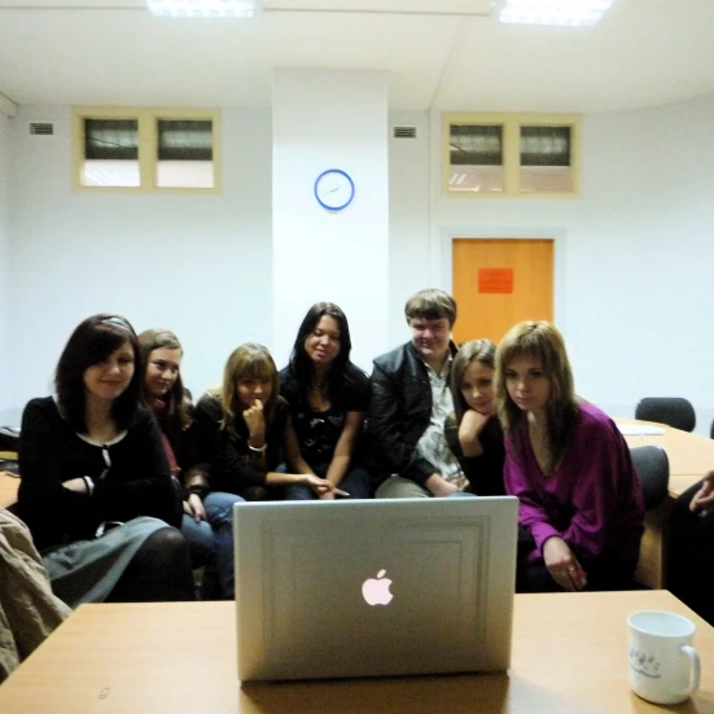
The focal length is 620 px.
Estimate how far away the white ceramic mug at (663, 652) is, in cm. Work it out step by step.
Edges: (663, 611), (663, 705)
Real span ≈ 13.3 cm
Span in the image = 705 − 611 = 94 px
Depth = focal length × real span / span in the image = 620 × 13.3 / 94 = 87.7 cm
